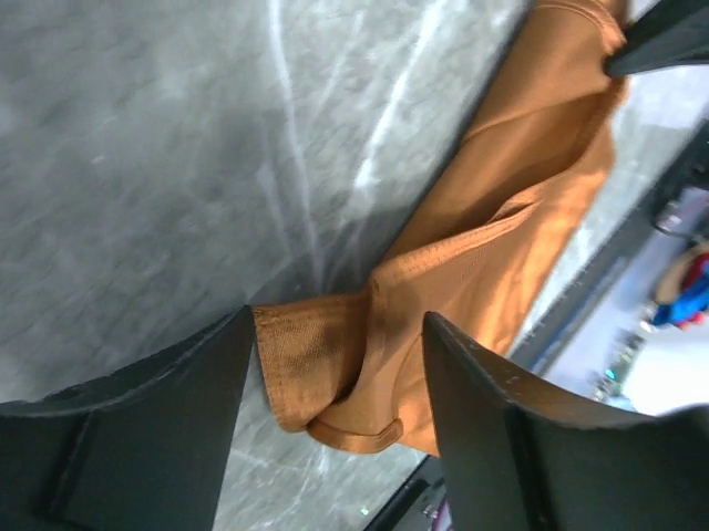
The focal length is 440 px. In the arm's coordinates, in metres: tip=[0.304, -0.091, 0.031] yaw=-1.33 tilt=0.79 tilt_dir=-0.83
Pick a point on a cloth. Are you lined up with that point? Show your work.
Cloth: pixel (476, 251)
Where the gripper would land if it went straight down: (317, 305)
Error right in the image ≈ 0.075 m
Error up in the image ≈ 0.002 m
Image right, in the arm's axes = (cos(yaw), sin(yaw)) = (cos(-1.33), sin(-1.33)) = (0.238, -0.971)
Image up, in the arm's axes = (-sin(yaw), cos(yaw)) = (0.971, 0.238)
Move = error right × image right + error up × image up = 0.075 × (0.238, -0.971) + 0.002 × (0.971, 0.238) = (0.020, -0.072) m
Target = tip + move = (0.304, -0.091) + (0.020, -0.072) = (0.324, -0.163) m
Length of the move = √(0.020² + (-0.072)²) = 0.075 m
Lined up (within 0.02 m)? 0.075 ≥ 0.02, so no
